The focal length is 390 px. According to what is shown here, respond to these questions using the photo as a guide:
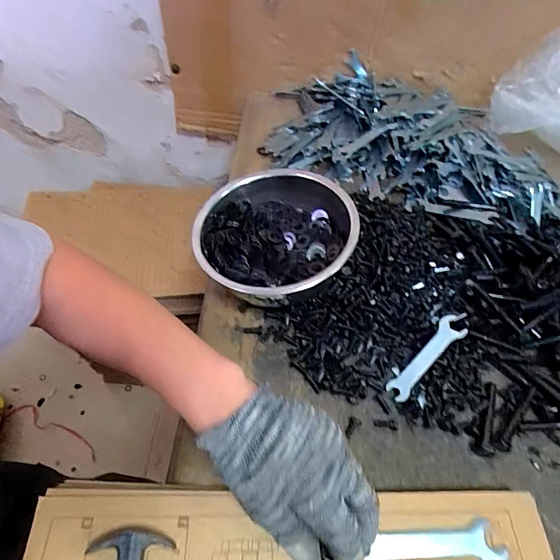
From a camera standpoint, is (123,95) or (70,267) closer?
(70,267)

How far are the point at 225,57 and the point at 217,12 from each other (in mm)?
83

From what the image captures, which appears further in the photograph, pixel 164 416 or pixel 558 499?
pixel 164 416

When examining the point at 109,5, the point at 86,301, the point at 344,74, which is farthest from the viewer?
the point at 344,74

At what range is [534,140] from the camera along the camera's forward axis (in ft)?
2.248

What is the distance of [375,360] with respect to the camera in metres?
0.400

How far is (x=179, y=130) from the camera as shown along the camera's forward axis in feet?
2.641

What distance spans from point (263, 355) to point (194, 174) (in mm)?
617

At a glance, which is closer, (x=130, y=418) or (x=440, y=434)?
(x=440, y=434)

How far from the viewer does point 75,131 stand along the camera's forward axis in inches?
32.73

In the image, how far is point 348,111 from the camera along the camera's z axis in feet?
2.162

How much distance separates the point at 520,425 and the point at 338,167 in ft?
1.363

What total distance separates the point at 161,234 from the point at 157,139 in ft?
0.716

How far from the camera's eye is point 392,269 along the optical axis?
0.438 metres

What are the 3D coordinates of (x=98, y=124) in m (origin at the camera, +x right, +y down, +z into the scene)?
(-0.379, -0.324, 0.813)

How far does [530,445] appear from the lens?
363 millimetres

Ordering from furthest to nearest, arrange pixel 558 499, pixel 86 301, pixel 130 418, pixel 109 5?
pixel 130 418
pixel 109 5
pixel 558 499
pixel 86 301

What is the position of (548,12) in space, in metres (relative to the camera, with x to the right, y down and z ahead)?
(0.566, -0.565, 0.825)

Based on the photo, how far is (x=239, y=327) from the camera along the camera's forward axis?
41.7 cm

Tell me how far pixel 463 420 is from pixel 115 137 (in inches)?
32.54

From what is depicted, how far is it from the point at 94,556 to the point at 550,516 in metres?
0.362

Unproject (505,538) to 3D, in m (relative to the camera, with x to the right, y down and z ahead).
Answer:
(0.172, 0.196, 0.297)

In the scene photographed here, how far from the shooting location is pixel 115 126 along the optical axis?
81.4 cm
